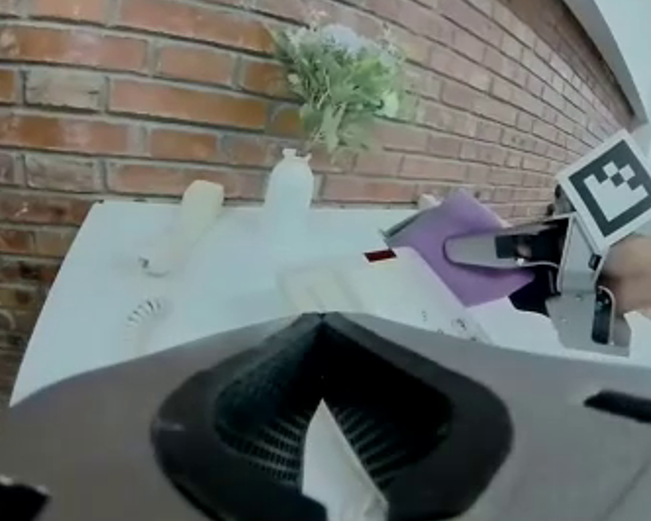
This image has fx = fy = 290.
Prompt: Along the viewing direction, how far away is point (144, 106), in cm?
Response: 32.4 cm

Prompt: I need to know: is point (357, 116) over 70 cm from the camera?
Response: no

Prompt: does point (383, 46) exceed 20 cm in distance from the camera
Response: yes

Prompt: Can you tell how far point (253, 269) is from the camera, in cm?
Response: 34.3 cm

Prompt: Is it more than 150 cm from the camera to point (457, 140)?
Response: no

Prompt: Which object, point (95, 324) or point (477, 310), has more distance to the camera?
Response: point (477, 310)

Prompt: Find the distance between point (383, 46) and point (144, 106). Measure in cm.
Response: 33.2 cm

